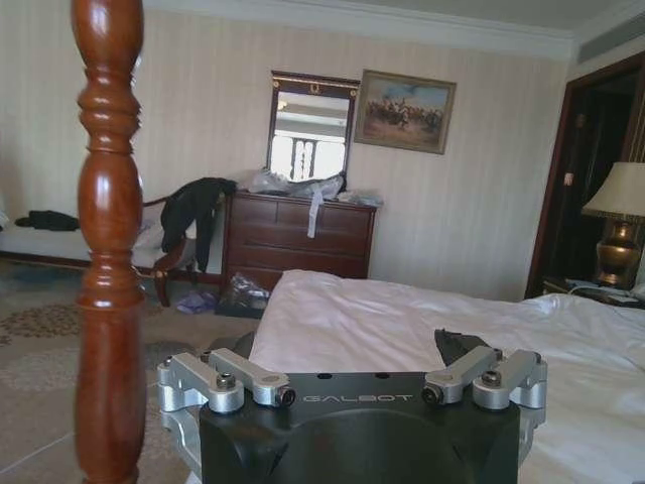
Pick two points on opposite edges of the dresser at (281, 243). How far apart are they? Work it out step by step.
Actual size: about 116.6 cm
Opposite edges: (224, 239), (370, 251)
Apparent size = sqrt((370 - 224)^2 + (251 - 239)^2) = 146 px
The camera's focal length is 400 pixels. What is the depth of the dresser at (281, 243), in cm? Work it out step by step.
Distance = focal length * actual size / apparent size = 400 * 116.6 / 146 = 319.5 cm
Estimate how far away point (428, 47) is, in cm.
341.1
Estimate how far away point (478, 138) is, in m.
3.540
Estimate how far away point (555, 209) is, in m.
3.526
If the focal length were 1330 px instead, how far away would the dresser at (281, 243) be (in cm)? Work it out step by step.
Distance = focal length * actual size / apparent size = 1330 * 116.6 / 146 = 1062.2 cm
